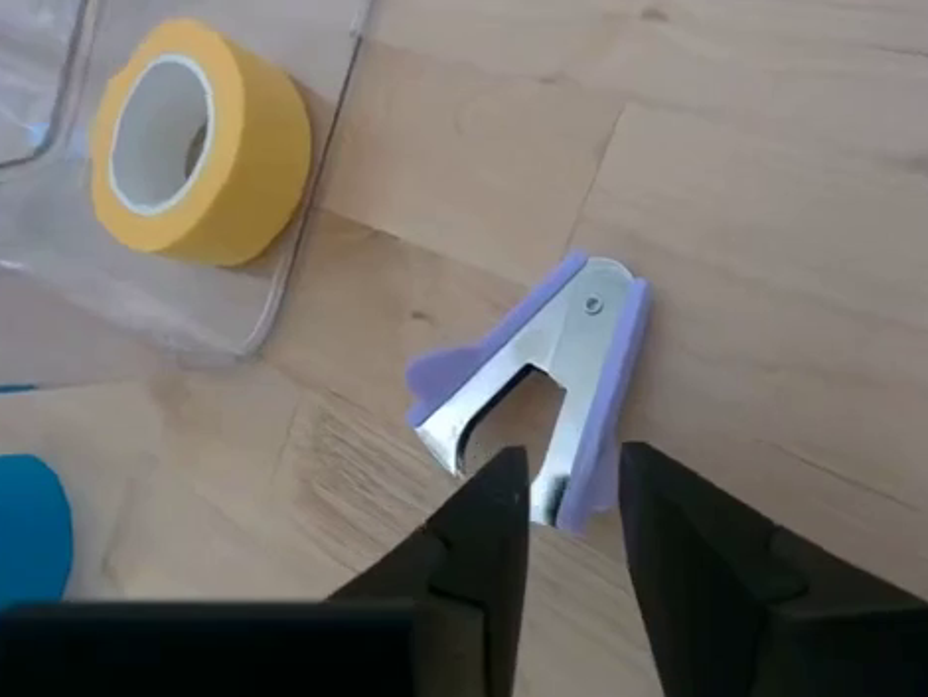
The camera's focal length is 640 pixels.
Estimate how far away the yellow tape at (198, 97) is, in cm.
16.6
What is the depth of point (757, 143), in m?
0.13
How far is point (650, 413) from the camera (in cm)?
13.5
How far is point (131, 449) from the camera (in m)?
0.21
